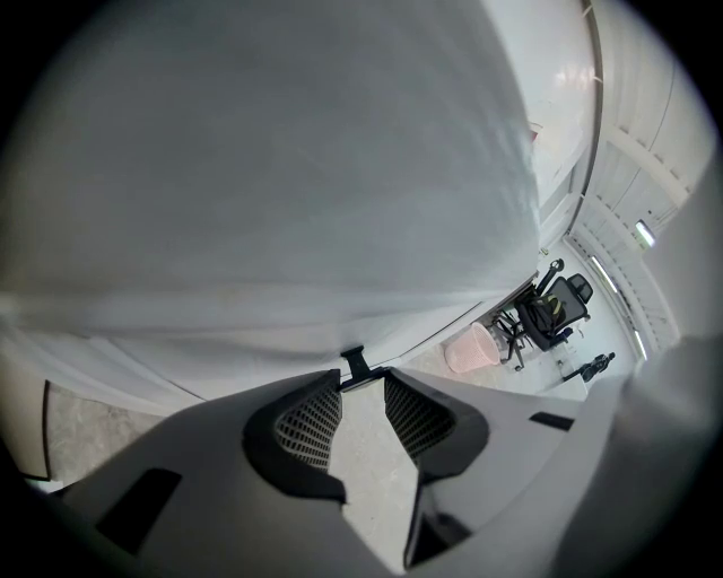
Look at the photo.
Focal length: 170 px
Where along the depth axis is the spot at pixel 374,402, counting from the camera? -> The spot at pixel 374,402 sits about 24.4 in away.
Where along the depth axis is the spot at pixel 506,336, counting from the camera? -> The spot at pixel 506,336 sits about 60.8 in away.
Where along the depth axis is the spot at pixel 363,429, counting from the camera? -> The spot at pixel 363,429 sits about 20.8 in away.
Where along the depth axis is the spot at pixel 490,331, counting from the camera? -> The spot at pixel 490,331 sits about 62.0 in away.
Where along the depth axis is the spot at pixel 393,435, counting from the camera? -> The spot at pixel 393,435 sits about 21.9 in away.
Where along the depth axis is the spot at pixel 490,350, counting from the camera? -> The spot at pixel 490,350 sits about 35.3 in away.
